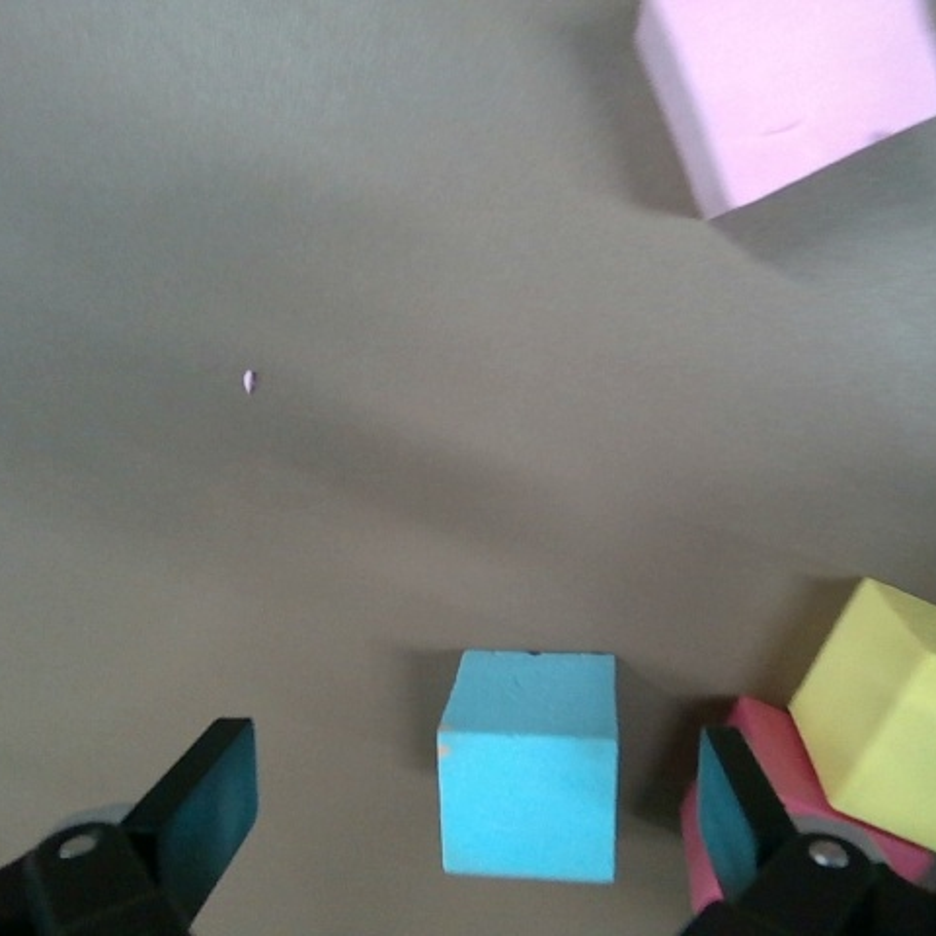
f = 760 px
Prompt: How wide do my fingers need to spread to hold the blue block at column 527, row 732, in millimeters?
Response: The blue block at column 527, row 732: about 60 mm.

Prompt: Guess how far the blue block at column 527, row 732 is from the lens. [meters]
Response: Close to 0.253 m.

